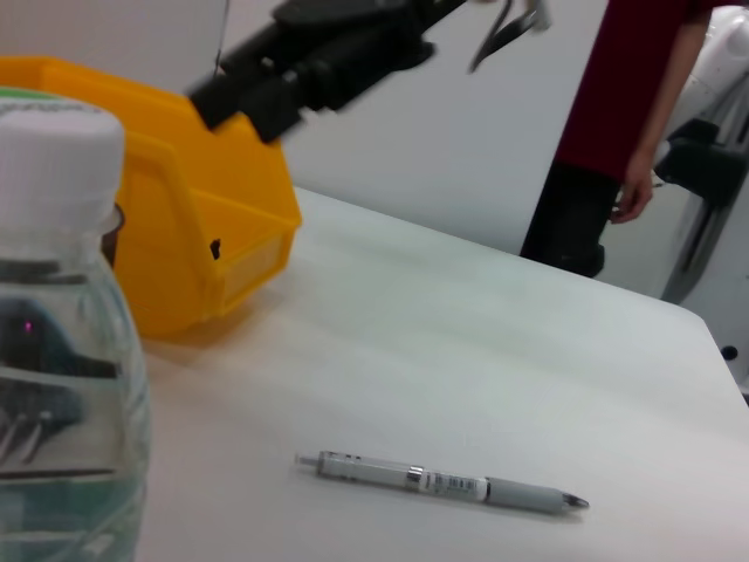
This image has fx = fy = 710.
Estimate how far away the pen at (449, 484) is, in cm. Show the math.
Actual size ≈ 14.9 cm
Edges: (297, 460), (588, 507)
Apparent size = sqrt((588 - 297)^2 + (507 - 460)^2) = 295 px
Distance = focal length * actual size / apparent size = 710 * 14.9 / 295 = 35.9 cm
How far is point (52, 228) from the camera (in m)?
0.123
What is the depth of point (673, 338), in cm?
65.3
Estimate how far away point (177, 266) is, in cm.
39.0
